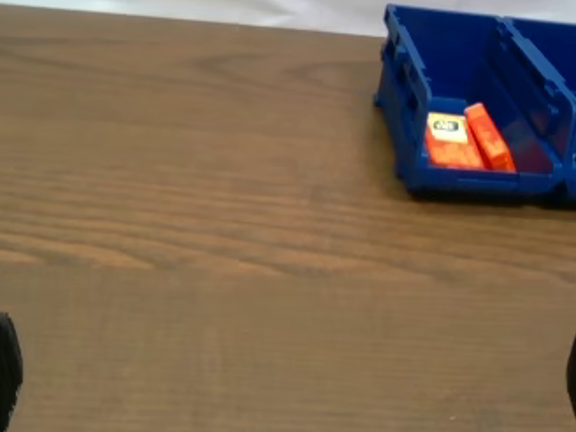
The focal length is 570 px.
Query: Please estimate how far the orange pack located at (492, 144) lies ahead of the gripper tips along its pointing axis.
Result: 0.303 meters.
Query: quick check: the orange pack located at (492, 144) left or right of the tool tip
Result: Right.
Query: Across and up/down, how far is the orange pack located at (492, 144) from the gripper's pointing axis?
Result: 0.142 meters right, 0.110 meters down.
